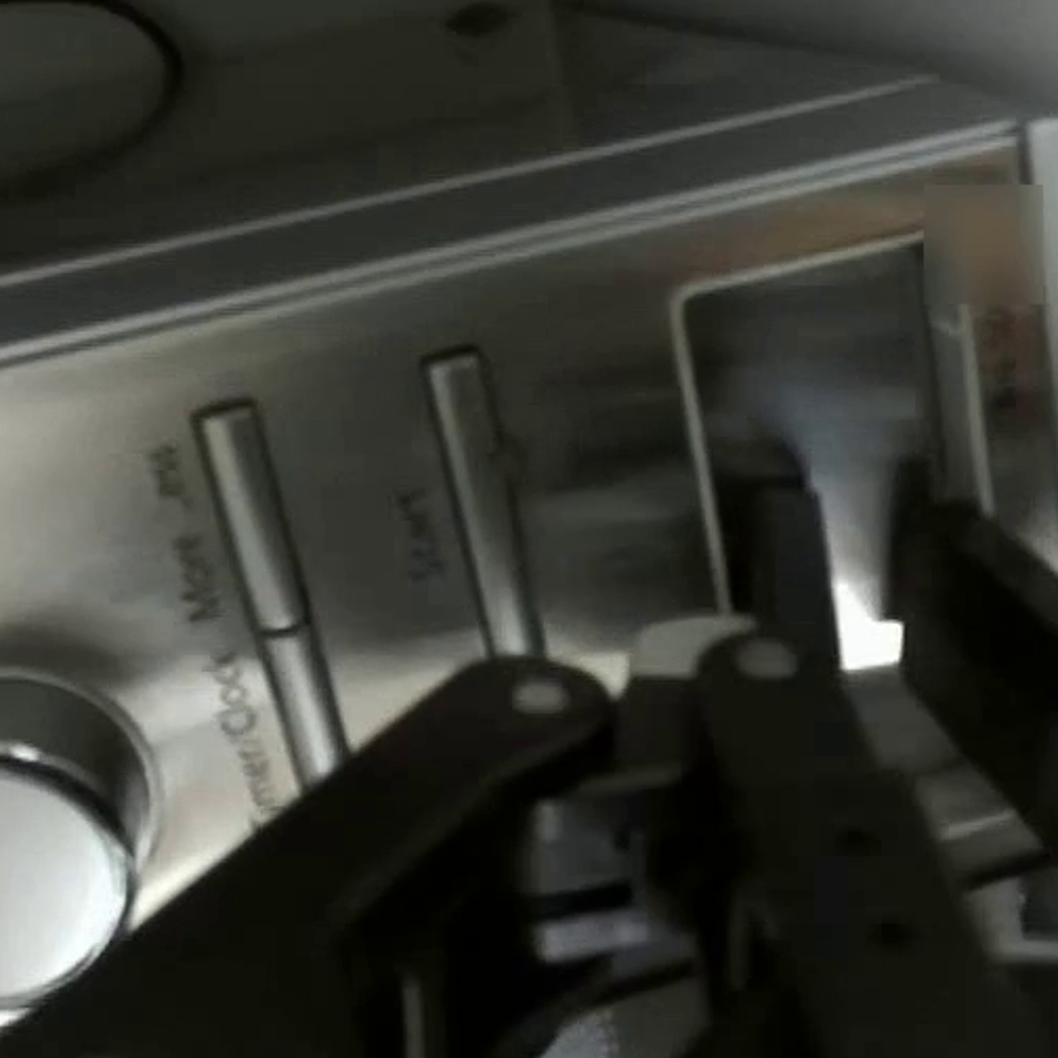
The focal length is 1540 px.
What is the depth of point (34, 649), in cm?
13.9
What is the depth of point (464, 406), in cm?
14.3
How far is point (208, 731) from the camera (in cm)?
14.5
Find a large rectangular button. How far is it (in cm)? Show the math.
Pixel: (238, 462)
Endpoints: (223, 409), (282, 628)
Span in pixels = sqrt((282 - 223)^2 + (628 - 409)^2) = 227 px
Actual span ≈ 2.2 cm
Distance from the camera = focal length * actual span / span in pixels = 1540 * 2.2 / 227 = 14.9 cm
